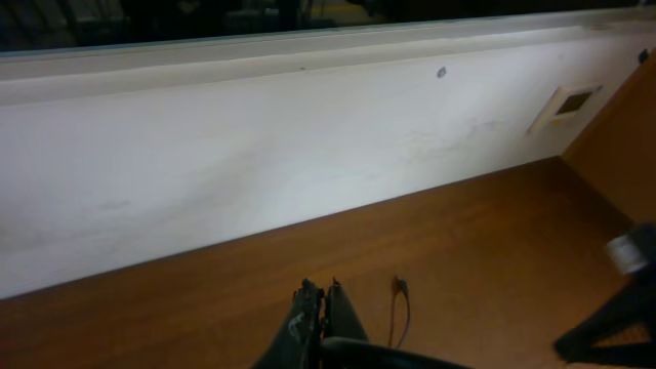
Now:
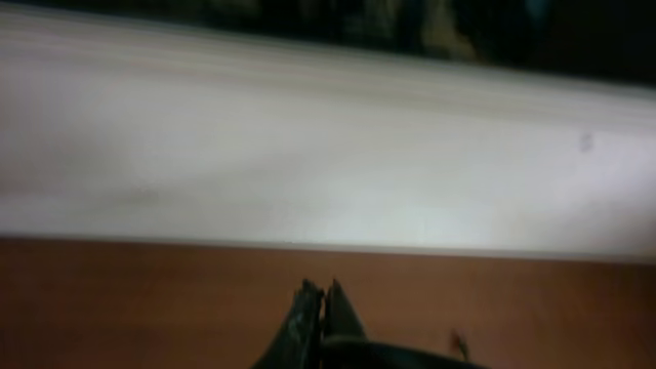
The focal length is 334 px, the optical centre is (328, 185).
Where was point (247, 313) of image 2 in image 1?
[189, 321]
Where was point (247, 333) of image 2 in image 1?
[193, 340]
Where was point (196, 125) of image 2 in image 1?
[64, 151]
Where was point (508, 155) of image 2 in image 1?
[385, 103]
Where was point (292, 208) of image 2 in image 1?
[204, 208]
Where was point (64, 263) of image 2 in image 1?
out of view
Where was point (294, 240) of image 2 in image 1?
[221, 238]
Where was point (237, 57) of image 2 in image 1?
[78, 71]
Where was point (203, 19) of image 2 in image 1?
[30, 39]
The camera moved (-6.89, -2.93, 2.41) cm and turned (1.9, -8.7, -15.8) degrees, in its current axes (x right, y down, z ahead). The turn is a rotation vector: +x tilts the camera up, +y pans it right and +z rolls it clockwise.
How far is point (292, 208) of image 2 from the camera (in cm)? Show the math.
Same point in image 1: (204, 208)
Lens distortion: small
With the camera's turn undone = (204, 208) rotated by (-1.9, 8.7, 15.8) degrees = (255, 191)
Parallax in x = 255 - 292 = -37 px
Pixels from centre = 255 - 328 = -73 px
Depth = (focal length × move right - pixels from centre × move ahead) / parallax = (334 × (-6.89) - (-73) × 2.41) / (-37) = (-2301.26 - (-175.93)) / (-37) = -2125.33 / (-37) = 57.4 cm
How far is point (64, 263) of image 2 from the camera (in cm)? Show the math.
Same point in image 1: out of view, so can't triangulate
Depth ≈ 56.5 cm
